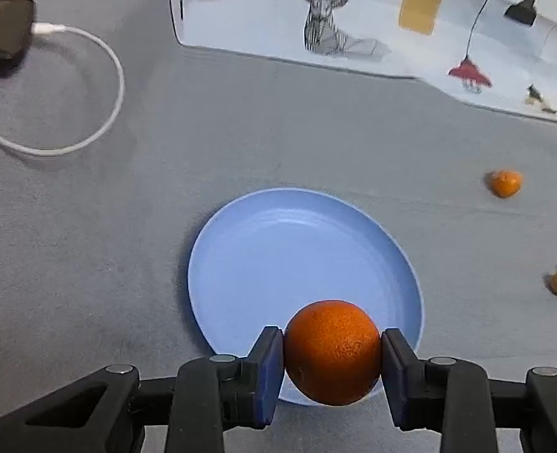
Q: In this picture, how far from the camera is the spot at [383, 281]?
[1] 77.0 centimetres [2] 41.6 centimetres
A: 2
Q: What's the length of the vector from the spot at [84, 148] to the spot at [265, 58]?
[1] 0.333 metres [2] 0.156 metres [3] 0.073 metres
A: 1
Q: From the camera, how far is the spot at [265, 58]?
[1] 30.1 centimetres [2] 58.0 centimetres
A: 2
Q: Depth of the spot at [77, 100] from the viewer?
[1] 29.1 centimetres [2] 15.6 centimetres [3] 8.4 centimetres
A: 1
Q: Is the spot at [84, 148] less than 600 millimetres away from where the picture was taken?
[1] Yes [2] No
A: 1
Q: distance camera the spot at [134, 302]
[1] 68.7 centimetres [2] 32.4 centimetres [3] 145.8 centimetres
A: 2
